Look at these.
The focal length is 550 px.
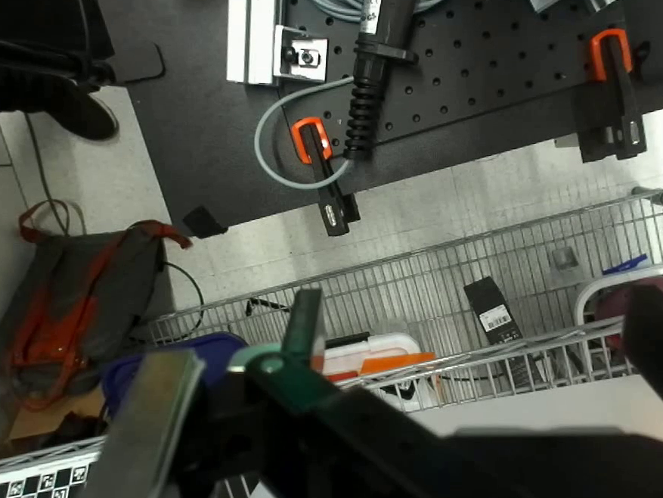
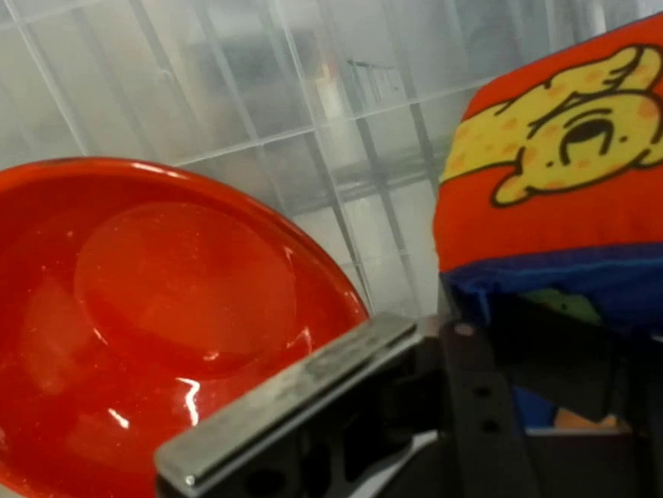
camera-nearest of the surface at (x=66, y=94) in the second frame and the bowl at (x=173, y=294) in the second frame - The surface at (x=66, y=94) in the second frame.
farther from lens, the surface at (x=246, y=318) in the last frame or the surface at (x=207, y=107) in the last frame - The surface at (x=246, y=318) in the last frame.
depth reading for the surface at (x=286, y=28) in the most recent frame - 19 cm.
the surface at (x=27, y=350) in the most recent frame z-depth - 23 cm.
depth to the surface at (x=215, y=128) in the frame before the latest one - 57 cm.
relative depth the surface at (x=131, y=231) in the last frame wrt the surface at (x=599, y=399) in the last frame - 13 cm.
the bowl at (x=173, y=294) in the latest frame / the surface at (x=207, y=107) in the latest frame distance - 8 cm.
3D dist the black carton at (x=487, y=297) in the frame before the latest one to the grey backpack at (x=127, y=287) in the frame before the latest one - 87 cm.
